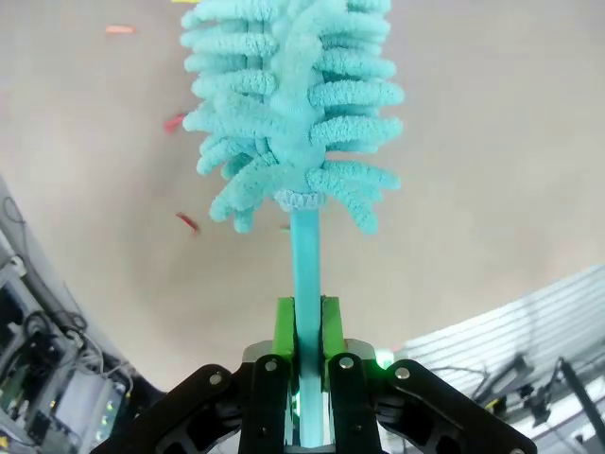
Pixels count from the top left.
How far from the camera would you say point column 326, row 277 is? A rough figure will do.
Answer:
~30 centimeters.
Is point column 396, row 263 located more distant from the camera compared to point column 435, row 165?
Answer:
Yes.
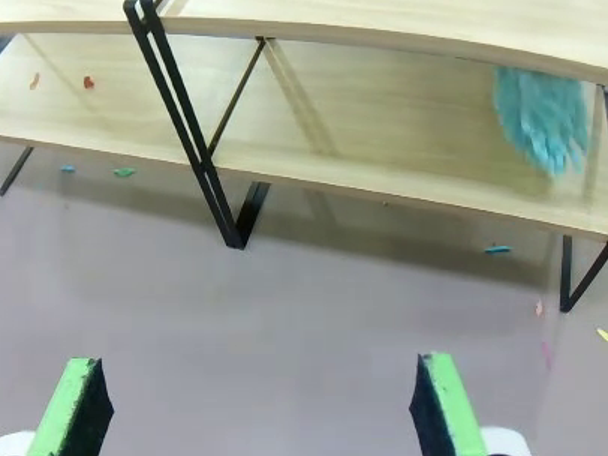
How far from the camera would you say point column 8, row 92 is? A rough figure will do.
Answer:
~63 centimeters.
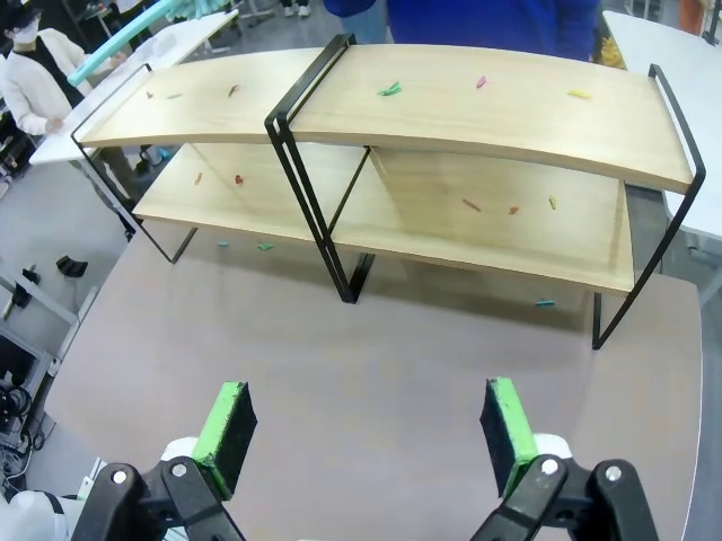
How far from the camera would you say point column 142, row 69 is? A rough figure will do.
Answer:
~60 centimeters.
